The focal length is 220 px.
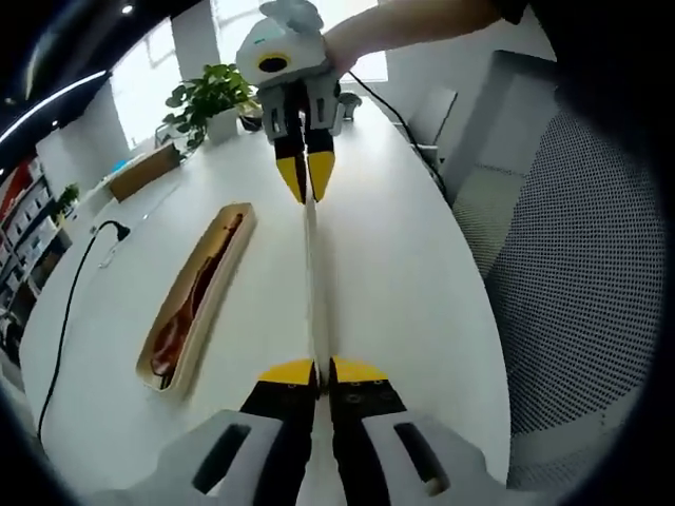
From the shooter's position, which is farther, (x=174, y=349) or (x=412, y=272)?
(x=412, y=272)

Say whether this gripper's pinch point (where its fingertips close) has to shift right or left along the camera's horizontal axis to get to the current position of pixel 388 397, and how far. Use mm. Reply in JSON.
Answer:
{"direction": "right", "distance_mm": 23}

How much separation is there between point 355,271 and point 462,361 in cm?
12.2

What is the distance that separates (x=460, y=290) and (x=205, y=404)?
0.233 m

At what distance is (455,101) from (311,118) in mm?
1015

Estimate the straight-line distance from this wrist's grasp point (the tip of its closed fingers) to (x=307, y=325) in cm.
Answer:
4.8

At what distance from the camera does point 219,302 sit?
188mm

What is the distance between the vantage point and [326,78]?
0.159m

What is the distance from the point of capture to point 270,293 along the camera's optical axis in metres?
0.194

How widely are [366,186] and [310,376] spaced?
283 mm

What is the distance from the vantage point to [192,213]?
32.7 centimetres

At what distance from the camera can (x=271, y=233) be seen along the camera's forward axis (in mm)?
256

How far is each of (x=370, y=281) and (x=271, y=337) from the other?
0.317 ft

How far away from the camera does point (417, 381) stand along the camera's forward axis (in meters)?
0.128

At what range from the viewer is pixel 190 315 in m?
0.160

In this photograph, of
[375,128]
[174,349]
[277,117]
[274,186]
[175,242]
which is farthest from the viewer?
[375,128]

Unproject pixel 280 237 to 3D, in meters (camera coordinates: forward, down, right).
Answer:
(0.248, -0.021, -0.058)

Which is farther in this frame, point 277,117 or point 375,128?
point 375,128

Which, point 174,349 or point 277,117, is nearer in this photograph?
point 174,349

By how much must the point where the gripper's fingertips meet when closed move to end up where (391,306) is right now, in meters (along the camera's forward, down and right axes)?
(0.050, -0.010, 0.052)

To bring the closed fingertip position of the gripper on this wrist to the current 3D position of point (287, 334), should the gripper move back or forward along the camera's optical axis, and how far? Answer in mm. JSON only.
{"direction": "forward", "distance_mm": 40}

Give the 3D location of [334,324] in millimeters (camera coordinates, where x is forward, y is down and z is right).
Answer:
(168, 53, 3)

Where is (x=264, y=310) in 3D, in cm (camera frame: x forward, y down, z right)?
(18.1, 4.7, -5.7)

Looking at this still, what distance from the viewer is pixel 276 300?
18.8 cm

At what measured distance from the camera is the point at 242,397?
5.01 inches

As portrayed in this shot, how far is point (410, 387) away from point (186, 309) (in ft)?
0.630

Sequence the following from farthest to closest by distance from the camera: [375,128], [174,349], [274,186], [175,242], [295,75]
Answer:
[375,128] > [274,186] > [175,242] > [295,75] > [174,349]
